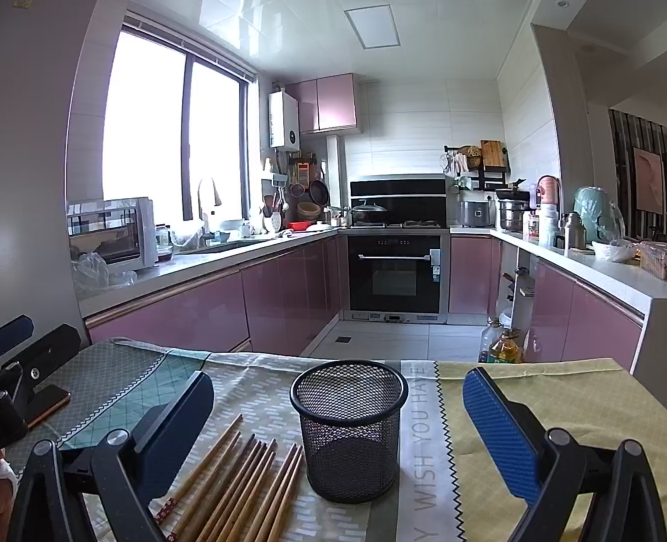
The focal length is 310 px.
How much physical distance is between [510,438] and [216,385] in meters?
0.403

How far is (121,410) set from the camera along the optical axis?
31.1 cm

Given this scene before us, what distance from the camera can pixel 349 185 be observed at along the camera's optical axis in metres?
2.876

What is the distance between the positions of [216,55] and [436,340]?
105.51 inches

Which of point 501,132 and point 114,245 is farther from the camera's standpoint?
point 501,132

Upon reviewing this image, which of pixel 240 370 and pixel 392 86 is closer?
pixel 240 370

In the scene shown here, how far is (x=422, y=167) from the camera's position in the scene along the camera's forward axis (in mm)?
2716

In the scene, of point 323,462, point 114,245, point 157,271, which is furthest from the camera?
point 157,271

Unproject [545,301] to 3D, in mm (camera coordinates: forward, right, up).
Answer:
(1049, 874, -112)

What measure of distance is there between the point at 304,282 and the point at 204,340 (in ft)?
3.302

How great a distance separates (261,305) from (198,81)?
1.697 metres

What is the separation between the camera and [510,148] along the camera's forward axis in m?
2.306

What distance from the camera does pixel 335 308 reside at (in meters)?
2.601

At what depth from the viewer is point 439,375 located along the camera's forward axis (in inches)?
14.80

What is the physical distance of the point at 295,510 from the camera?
0.194 m

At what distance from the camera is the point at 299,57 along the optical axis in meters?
2.111

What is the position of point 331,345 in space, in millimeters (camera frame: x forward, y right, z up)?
(2165, -11, -534)

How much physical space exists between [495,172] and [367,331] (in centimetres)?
187.5

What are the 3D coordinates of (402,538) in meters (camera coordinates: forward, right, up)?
(0.157, 0.050, -0.195)

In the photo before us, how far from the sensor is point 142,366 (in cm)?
42.7

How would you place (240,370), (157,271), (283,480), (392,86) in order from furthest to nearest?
(392,86) > (157,271) > (240,370) > (283,480)

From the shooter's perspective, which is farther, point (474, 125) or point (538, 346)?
point (474, 125)

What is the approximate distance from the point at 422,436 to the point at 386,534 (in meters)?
0.127
